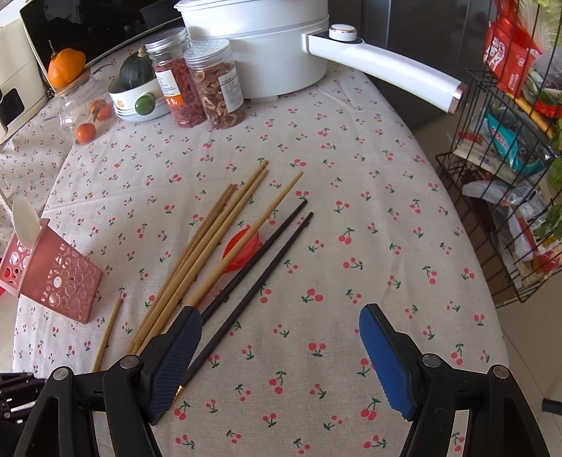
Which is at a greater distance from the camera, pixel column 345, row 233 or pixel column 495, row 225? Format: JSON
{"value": "pixel column 495, row 225"}
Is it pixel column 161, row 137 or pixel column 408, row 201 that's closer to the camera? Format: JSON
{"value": "pixel column 408, row 201"}
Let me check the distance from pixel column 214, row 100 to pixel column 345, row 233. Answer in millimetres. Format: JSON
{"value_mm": 238}
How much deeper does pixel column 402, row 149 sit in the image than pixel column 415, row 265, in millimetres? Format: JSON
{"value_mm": 76}
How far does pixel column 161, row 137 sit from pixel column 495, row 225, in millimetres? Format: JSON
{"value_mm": 561}
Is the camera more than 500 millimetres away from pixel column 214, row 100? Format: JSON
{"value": false}
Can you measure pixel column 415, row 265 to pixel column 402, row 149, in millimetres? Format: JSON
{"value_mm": 161}
